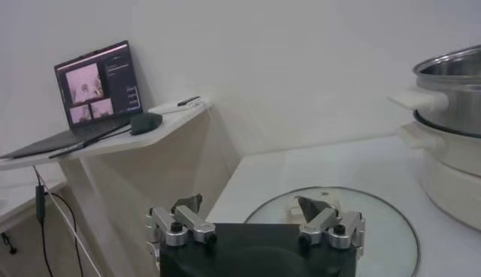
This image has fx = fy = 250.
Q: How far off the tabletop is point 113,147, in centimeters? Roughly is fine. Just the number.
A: 21
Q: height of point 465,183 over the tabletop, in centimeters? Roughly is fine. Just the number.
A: 7
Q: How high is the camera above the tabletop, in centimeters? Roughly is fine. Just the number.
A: 32
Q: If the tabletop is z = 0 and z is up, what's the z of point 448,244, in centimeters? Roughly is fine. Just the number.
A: 0
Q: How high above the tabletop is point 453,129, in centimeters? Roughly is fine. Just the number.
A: 15
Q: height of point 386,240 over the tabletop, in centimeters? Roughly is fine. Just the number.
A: 0
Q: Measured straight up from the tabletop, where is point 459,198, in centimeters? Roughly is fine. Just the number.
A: 5
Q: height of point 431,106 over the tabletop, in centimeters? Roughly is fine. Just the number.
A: 19
